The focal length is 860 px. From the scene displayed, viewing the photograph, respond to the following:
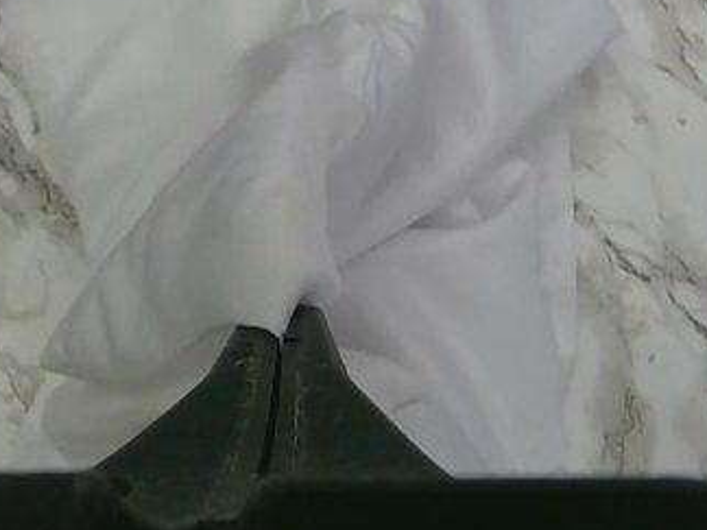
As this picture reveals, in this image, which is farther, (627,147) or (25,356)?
(627,147)

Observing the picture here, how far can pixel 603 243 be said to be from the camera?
1.408ft

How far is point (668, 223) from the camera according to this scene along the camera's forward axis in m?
0.43

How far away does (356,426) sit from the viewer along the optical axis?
0.09m

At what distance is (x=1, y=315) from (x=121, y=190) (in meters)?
0.09

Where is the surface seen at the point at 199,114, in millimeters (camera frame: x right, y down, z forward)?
(-67, -66, 369)

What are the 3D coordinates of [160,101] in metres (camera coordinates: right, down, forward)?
(-0.087, -0.074, 0.379)

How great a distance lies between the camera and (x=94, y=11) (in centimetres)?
39.0

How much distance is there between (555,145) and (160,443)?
0.36 metres

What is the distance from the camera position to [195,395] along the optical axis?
4.05 inches

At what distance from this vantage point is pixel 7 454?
397 millimetres

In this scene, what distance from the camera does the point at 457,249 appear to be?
15.21 inches

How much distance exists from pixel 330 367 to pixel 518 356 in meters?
0.30

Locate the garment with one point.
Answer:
[339, 101]

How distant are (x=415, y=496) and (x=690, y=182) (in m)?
0.44

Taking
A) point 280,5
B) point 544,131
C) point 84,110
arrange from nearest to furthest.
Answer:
point 280,5
point 84,110
point 544,131

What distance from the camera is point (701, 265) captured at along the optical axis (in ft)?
1.42

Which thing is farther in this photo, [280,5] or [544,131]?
[544,131]
